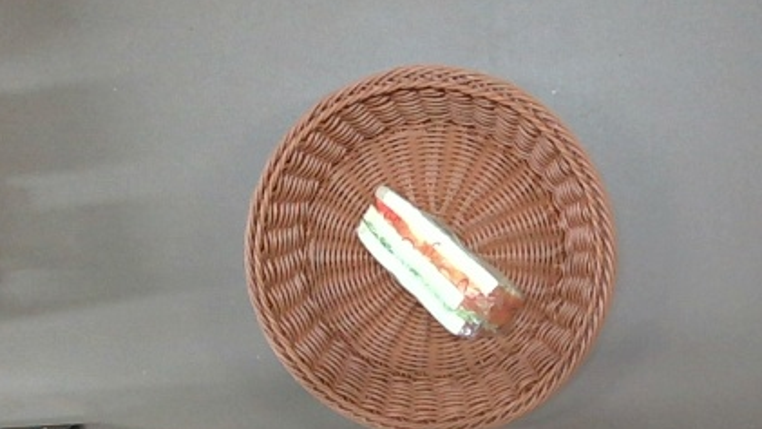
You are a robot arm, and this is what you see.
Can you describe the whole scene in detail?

A round, brown woven basket sits on a plain grey surface, seen from above. Inside it lies a single item that looks like a wrapped sandwich, with white, red-orange and green layers. The rest of the surface is mostly bare, with some soft shadow on the left.

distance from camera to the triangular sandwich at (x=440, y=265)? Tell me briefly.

The camera is 50.9 cm from the triangular sandwich at (x=440, y=265).

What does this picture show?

It shows what looks like a packaged sandwich lying in a round brown woven basket on a grey surface.

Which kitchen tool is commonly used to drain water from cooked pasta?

A colander

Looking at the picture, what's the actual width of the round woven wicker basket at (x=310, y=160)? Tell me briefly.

It measures about 29.1 cm.

